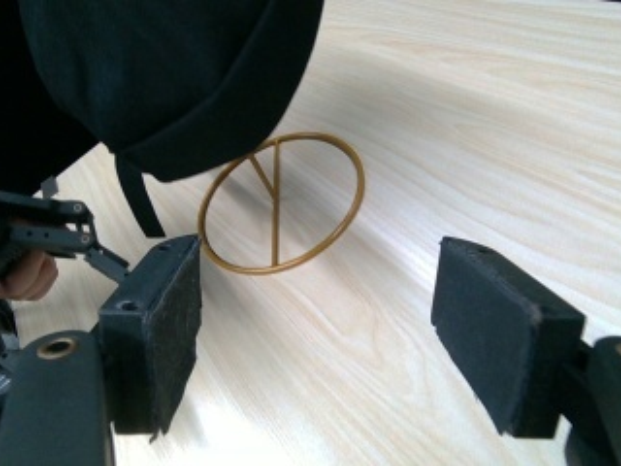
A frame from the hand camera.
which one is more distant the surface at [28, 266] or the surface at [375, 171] surface at [375, 171]
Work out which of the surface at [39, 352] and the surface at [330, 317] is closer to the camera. surface at [39, 352]
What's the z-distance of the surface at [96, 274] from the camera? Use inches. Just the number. 16.0
